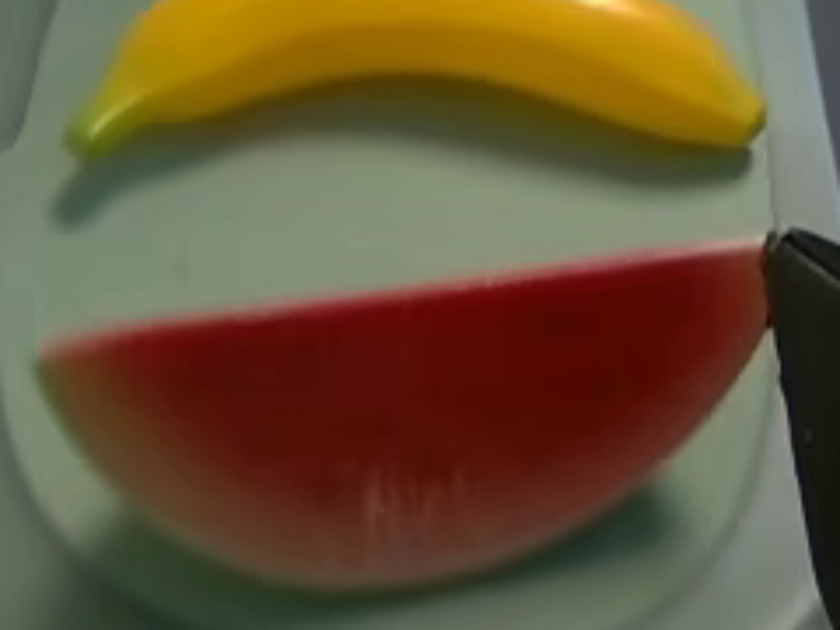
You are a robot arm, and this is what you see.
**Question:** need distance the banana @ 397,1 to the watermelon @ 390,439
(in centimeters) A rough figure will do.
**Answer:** 14

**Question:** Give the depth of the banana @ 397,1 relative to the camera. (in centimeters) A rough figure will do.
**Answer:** 34

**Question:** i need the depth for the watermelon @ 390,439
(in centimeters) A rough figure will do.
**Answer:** 22

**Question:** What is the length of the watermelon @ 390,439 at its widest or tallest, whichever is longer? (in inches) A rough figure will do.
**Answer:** 4

